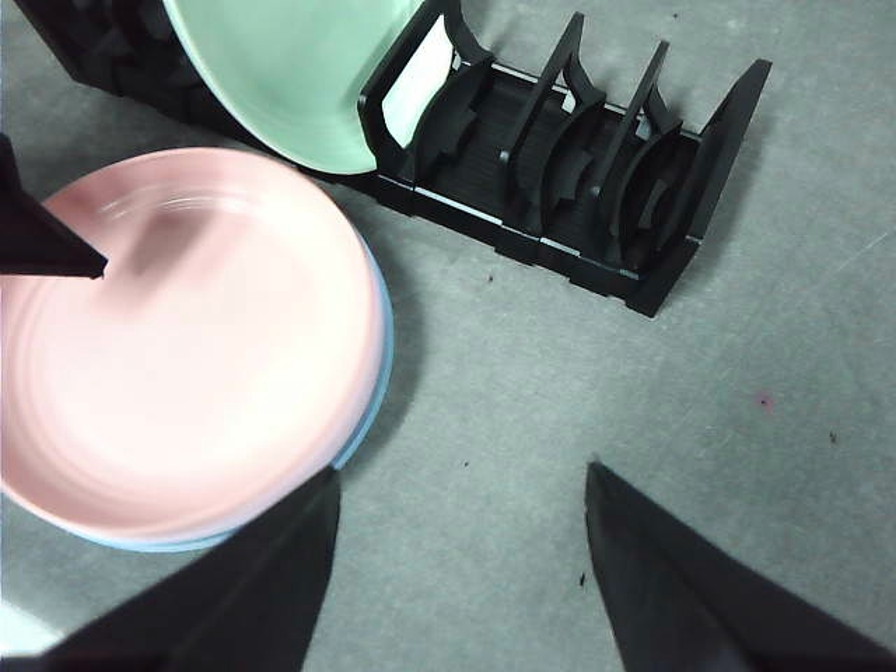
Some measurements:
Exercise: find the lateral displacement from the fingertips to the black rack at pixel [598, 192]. For the black rack at pixel [598, 192]: 6.5 centimetres to the right.
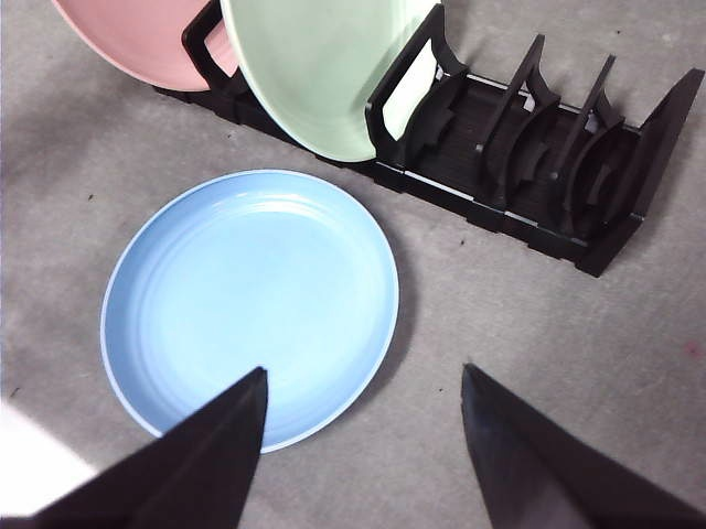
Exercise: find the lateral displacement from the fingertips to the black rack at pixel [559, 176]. For the black rack at pixel [559, 176]: 11.9 centimetres to the right.
